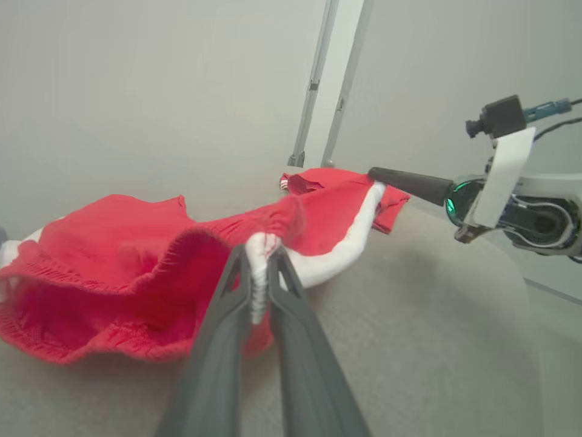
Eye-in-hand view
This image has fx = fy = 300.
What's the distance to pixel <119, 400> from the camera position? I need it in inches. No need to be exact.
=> It's roughly 7 inches from the lens.
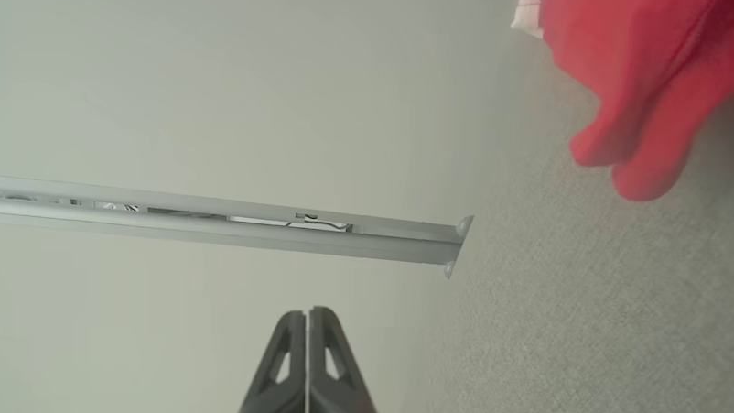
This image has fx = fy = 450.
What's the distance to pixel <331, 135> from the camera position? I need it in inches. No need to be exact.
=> It's roughly 26 inches from the lens.
